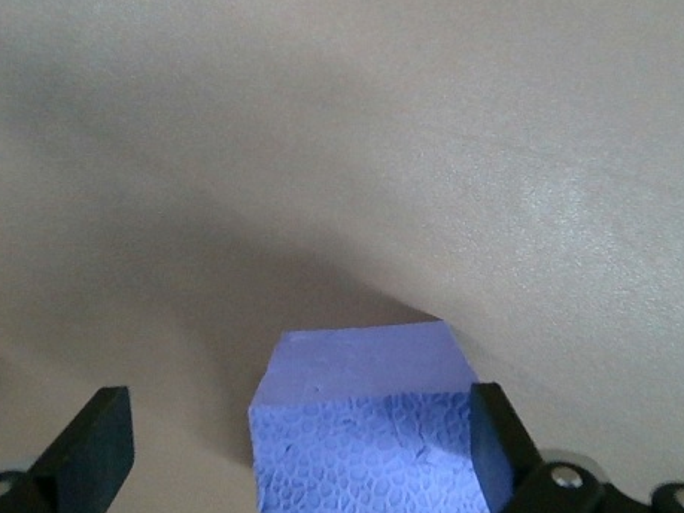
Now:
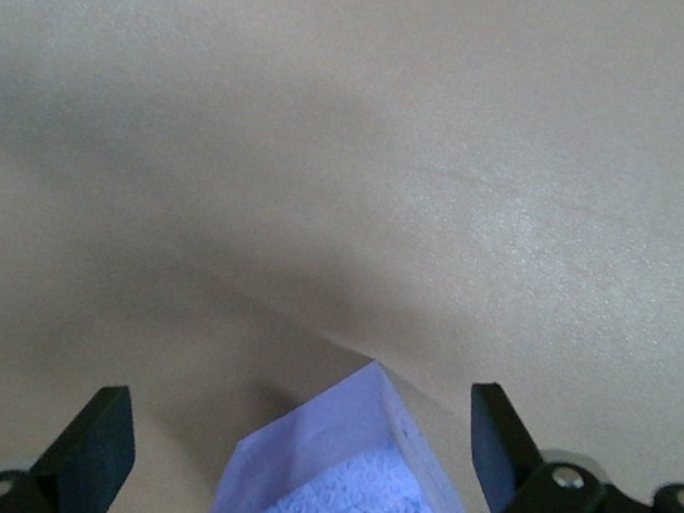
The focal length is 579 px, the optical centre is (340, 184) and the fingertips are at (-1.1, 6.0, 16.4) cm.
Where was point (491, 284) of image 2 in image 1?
[538, 254]
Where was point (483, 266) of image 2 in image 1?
[531, 235]
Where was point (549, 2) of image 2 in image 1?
out of view
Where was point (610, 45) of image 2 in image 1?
[665, 11]
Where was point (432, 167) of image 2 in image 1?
[481, 136]
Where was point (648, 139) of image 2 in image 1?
out of view
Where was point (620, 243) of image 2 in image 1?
[670, 214]
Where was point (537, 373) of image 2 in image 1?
[582, 343]
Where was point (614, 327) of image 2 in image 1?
[662, 298]
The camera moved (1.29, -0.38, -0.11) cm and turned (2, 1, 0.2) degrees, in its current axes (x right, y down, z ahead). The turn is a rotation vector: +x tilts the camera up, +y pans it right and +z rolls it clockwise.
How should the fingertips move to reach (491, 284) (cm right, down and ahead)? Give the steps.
Same point in image 1: (538, 254)
Lens distortion: small
Without the rotation = (538, 254) rotated by (-2, -1, -0.2) degrees = (528, 273)
Disparity in x = 528 - 491 = 37 px
Pixels from centre = 528 - 340 = 188 px
Depth = (focal length * move right - pixels from centre * move ahead) / disparity = (579 * 1.29 - 188 * (-0.11)) / 37 = (746.91 - (-20.68)) / 37 = 767.59 / 37 = 20.7 cm
Right of the camera = (x - centre x) * depth / focal length = (491 - 340) * 20.7 / 579 = 5.4 cm
Down from the camera = (y - centre y) * depth / focal length = (284 - 184) * 20.7 / 579 = 3.6 cm
Offset = (right, down, depth) - fingertips = (5.4, 3.6, 20.7) - (-1.1, 6.0, 16.4) = (6.5, -2.4, 4.3) cm
Would closing now pinch that exact spot? no
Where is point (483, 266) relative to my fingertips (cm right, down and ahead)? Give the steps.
Same point in image 1: (531, 235)
Lens distortion: small
Without the rotation = (531, 235) rotated by (-2, -1, -0.2) degrees = (521, 254)
Disparity in x = 521 - 483 = 38 px
Pixels from centre = 521 - 340 = 181 px
Depth = (focal length * move right - pixels from centre * move ahead) / disparity = (579 * 1.29 - 181 * (-0.11)) / 38 = (746.91 - (-19.91)) / 38 = 766.82 / 38 = 20.2 cm
Right of the camera = (x - centre x) * depth / focal length = (483 - 340) * 20.2 / 579 = 5.0 cm
Down from the camera = (y - centre y) * depth / focal length = (266 - 184) * 20.2 / 579 = 2.9 cm
Offset = (right, down, depth) - fingertips = (5.0, 2.9, 20.2) - (-1.1, 6.0, 16.4) = (6.1, -3.1, 3.8) cm
Would closing now pinch that exact spot? no
